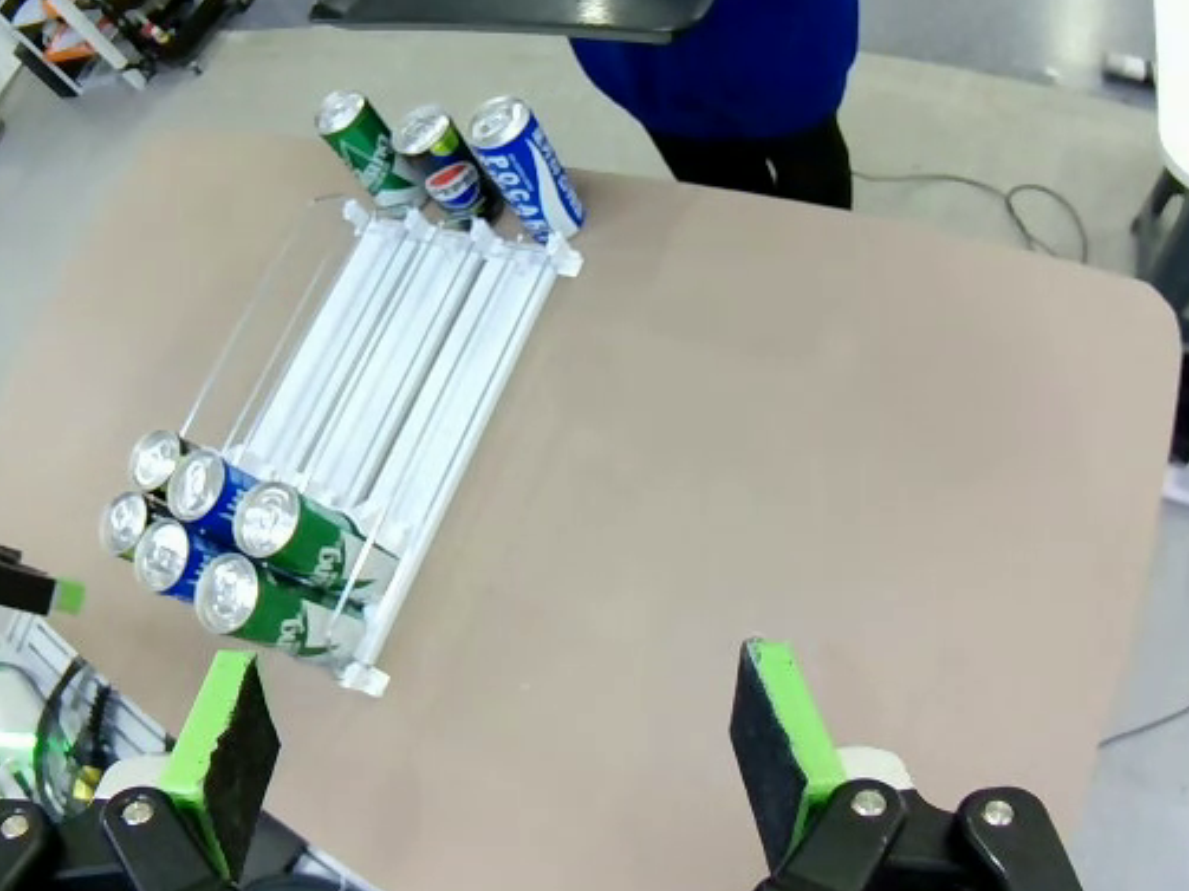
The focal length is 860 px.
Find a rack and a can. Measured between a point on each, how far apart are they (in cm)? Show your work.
Rack: pixel (360, 374), depth ≈ 73.0 cm
Can: pixel (516, 154), depth ≈ 62.7 cm
Difference across the image ≈ 21.0 cm
Depth difference = 73.0 - 62.7 = 10.3 cm
Straight-line distance = √(difference across the image² + depth difference²) = √(21.0² + 10.3²) = 23.4 cm
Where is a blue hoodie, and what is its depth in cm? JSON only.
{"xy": [759, 72], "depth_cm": 82.5}
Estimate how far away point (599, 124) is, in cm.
193.7
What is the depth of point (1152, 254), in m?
1.301
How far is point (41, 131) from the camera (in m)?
3.062
